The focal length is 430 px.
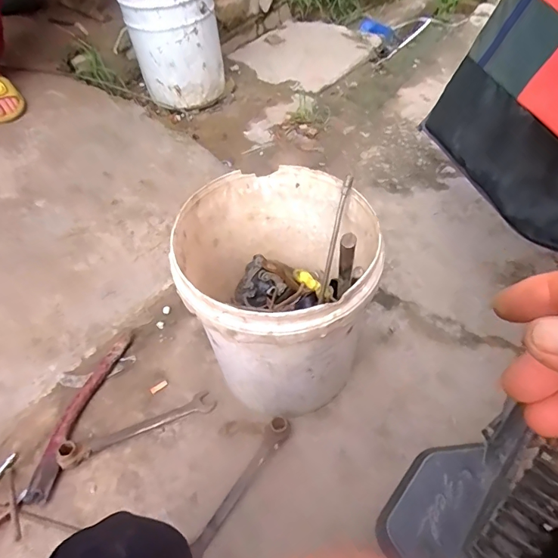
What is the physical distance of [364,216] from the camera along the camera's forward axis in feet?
2.206

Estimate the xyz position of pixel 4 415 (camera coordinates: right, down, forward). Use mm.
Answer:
(-511, 254, 799)

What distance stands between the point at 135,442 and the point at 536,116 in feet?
2.895

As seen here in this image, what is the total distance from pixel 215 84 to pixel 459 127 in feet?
3.136

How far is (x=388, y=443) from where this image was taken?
76.2cm

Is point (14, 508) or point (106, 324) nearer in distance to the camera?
point (14, 508)

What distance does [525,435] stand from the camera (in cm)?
46.9

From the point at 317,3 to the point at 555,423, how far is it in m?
2.552

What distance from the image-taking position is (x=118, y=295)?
0.954m

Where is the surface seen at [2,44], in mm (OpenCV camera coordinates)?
(-753, -638, 1171)

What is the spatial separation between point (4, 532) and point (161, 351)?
390 millimetres

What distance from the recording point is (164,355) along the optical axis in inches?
35.88

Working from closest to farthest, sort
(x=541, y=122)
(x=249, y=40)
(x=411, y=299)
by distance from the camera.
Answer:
(x=541, y=122) → (x=411, y=299) → (x=249, y=40)

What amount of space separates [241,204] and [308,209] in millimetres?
120

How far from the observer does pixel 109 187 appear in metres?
1.204

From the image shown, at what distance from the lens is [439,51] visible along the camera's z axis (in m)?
1.775

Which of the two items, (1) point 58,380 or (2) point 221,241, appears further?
(1) point 58,380

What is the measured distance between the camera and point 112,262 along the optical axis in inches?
39.18

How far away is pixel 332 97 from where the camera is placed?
157.7 centimetres

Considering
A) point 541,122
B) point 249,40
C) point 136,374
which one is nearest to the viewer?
point 541,122

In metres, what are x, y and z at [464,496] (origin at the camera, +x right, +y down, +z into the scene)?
(0.202, 0.236, 0.466)

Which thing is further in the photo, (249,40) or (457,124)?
(249,40)

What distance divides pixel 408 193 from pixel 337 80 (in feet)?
2.477
